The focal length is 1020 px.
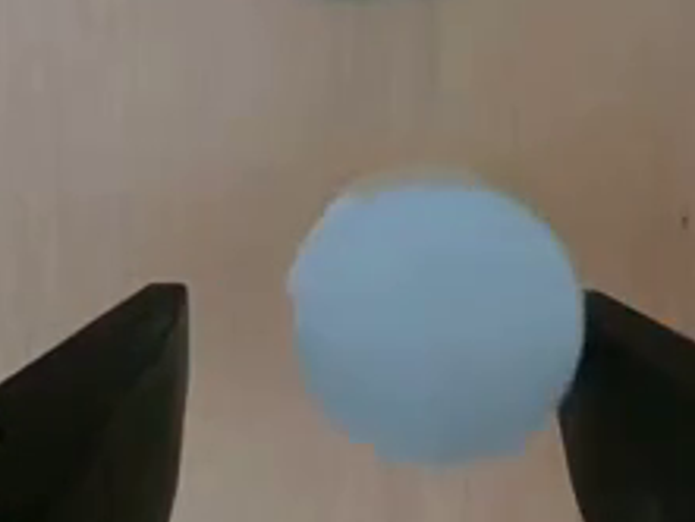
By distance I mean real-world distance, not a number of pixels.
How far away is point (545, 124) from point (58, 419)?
0.10 metres

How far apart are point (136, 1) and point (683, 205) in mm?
89

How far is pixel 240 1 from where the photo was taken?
0.15 m

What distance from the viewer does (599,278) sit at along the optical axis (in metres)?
0.16

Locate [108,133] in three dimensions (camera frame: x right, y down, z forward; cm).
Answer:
(-3.7, -2.0, 15.6)

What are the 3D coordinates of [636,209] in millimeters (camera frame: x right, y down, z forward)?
(43, -8, 157)

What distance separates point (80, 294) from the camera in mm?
159

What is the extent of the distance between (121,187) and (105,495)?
8.8cm

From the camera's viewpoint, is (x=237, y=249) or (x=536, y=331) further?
(x=237, y=249)

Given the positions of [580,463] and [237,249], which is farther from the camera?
[237,249]

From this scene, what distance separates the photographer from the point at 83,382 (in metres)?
0.08

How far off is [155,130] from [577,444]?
84mm

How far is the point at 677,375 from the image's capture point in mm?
86

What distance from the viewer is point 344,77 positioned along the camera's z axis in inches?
6.07

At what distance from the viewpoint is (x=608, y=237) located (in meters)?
0.16

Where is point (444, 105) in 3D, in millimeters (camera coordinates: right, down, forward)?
(15, -24, 155)

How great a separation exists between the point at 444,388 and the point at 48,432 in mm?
37

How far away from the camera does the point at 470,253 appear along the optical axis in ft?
0.30

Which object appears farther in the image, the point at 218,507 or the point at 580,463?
the point at 218,507

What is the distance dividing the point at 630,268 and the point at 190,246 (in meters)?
0.07

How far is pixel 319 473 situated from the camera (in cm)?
16.3
